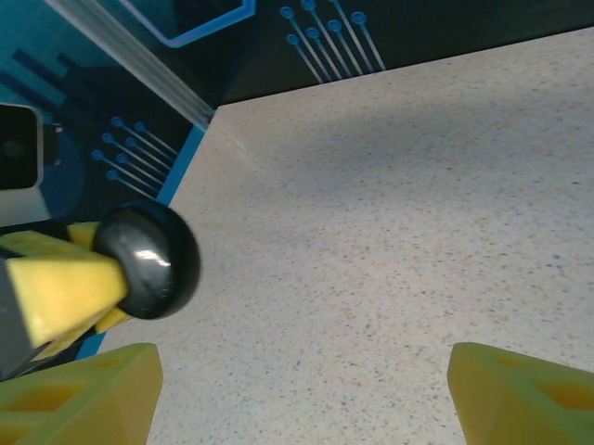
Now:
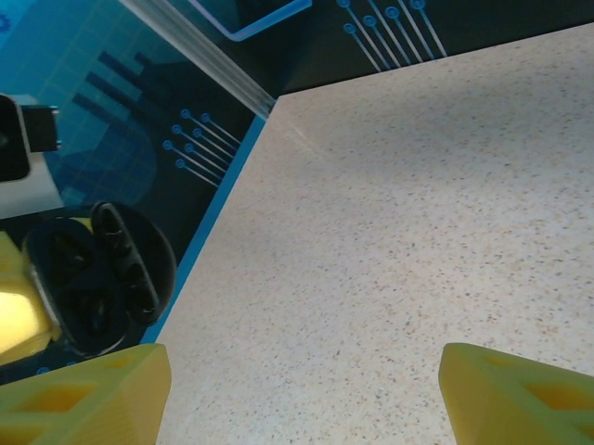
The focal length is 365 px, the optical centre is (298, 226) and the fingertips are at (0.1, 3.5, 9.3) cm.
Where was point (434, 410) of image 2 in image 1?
[401, 409]
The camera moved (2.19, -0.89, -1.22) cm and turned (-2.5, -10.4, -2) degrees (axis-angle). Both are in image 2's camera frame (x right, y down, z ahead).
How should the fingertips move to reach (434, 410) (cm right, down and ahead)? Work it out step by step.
Match in image 1: (401, 409)
Lens distortion: small
Corrected for the turn = (401, 409) rotated by (2.5, 10.4, 2) degrees = (467, 406)
Disparity in x = 467 − 434 = 33 px
Pixels from centre = 467 − 298 = 169 px
Depth = (focal length × move right − pixels from centre × move ahead) / disparity = (365 × 2.19 − 169 × (-1.22)) / 33 = (799.35 − (-206.18)) / 33 = 1005.53 / 33 = 30.5 cm
Right of the camera ≈ 11.6 cm
Down from the camera ≈ 15.6 cm
Offset = (right, down, depth) − fingertips = (11.6, 15.6, 30.5) − (0.1, 3.5, 9.3) = (11.5, 12.1, 21.2) cm
Between the fingers? no
